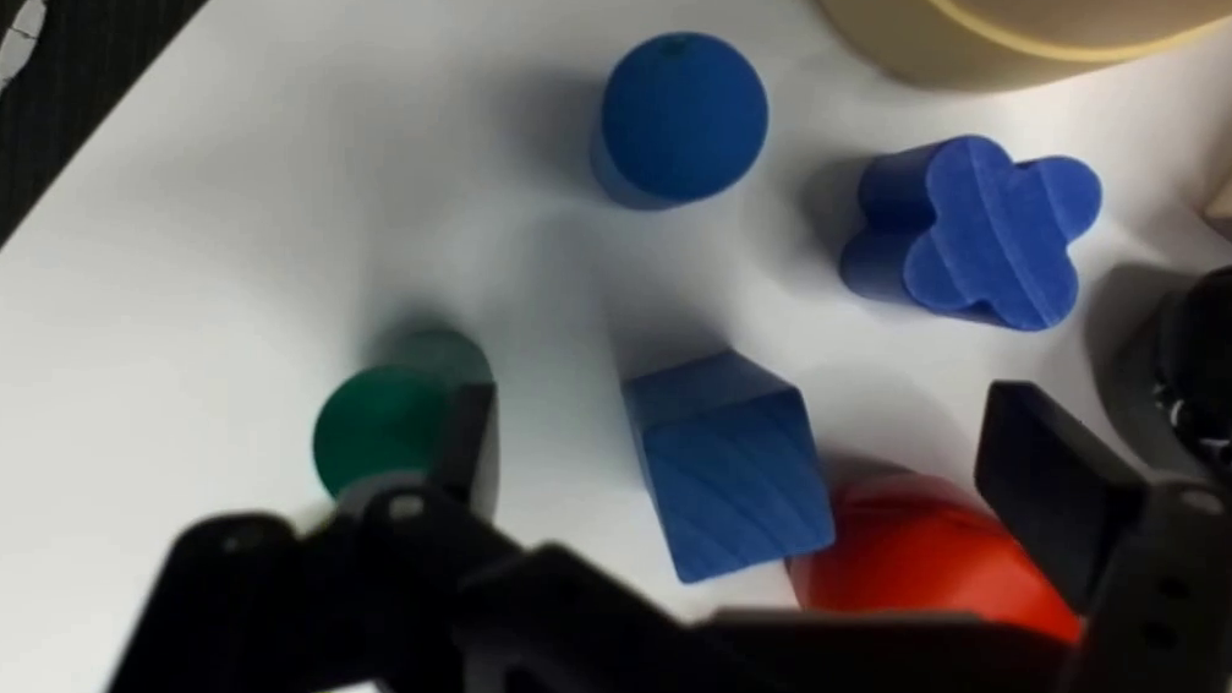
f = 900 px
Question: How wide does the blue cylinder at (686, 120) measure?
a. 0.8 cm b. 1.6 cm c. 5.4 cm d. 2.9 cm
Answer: d.

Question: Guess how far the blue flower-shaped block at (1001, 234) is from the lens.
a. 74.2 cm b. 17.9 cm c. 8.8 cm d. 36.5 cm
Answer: b.

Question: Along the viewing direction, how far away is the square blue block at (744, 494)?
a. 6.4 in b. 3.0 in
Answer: a.

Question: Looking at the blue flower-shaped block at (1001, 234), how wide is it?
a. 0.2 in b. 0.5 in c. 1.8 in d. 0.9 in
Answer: c.

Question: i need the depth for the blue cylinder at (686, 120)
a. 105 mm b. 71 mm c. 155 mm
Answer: c.

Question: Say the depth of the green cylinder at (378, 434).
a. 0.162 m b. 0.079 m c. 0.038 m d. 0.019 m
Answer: a.

